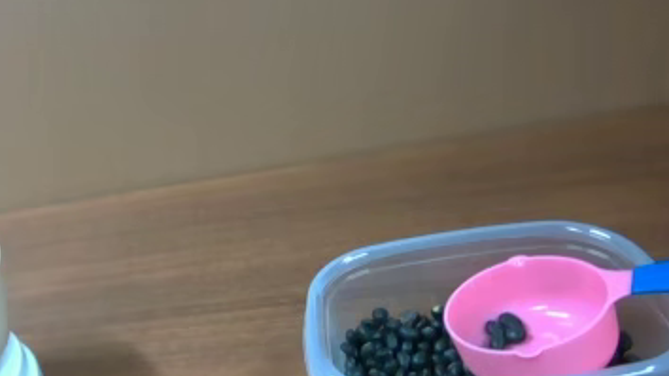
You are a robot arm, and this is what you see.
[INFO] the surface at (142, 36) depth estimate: 56.9cm.
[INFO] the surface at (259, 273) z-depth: 46.2cm.
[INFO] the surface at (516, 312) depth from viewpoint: 33.0cm.
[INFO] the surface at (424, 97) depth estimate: 61.5cm.
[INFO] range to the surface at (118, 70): 58.2cm.
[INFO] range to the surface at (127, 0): 55.4cm.
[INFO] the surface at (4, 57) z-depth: 56.7cm.
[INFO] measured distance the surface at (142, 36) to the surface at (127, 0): 3.6cm.
